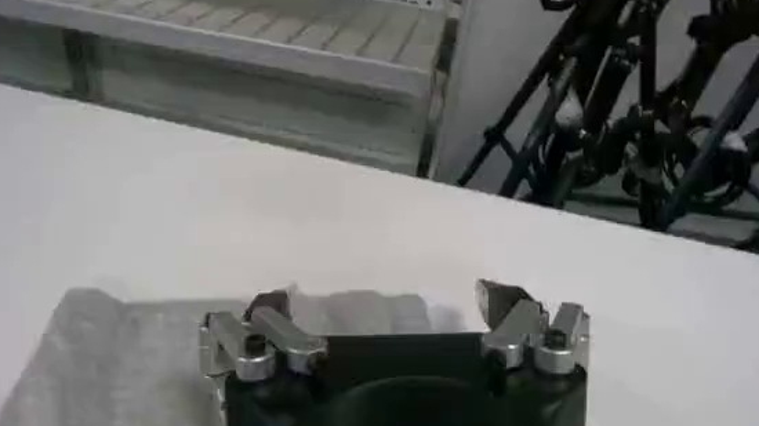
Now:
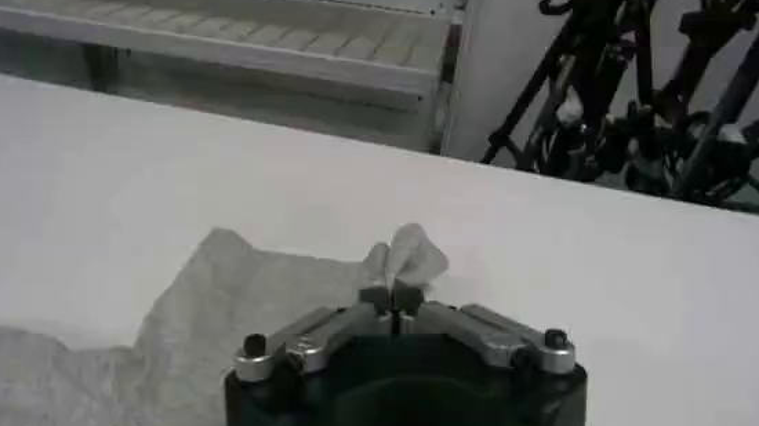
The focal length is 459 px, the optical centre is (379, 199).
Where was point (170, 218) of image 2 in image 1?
[116, 258]
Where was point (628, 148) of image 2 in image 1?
[626, 149]
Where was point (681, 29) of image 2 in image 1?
[689, 32]
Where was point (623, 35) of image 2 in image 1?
[627, 38]
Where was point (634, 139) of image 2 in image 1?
[632, 143]
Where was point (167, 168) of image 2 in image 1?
[119, 193]
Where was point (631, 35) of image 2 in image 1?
[636, 39]
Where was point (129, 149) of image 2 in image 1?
[78, 167]
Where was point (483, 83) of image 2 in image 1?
[479, 78]
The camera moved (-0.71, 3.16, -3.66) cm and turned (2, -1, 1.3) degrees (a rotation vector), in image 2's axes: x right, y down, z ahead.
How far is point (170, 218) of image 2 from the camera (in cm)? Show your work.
Match in image 1: (116, 258)
Lens distortion: small
Corrected for the turn = (116, 258) rotated by (-2, 1, -1.3) degrees = (127, 280)
Parallax in y = 280 - 218 = 62 px
Pixels from centre = 280 - 199 = 81 px
Depth = (focal length * move down - pixels from centre * move ahead) / parallax = (459 * 3.16 - 81 * (-3.66)) / 62 = (1450.44 - (-296.46)) / 62 = 1746.9 / 62 = 28.2 cm
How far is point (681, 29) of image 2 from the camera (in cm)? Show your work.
Match in image 1: (689, 32)
Lens distortion: small
Corrected for the turn = (689, 32) rotated by (-2, 1, -1.3) degrees = (693, 41)
Parallax in x = 693 - 681 = 12 px
Pixels from centre = 693 - 379 = 314 px
Depth = (focal length * move right - pixels from centre * move ahead) / parallax = (459 * (-0.71) - 314 * (-3.66)) / 12 = (-325.89 - (-1149.24)) / 12 = 823.35 / 12 = 68.6 cm
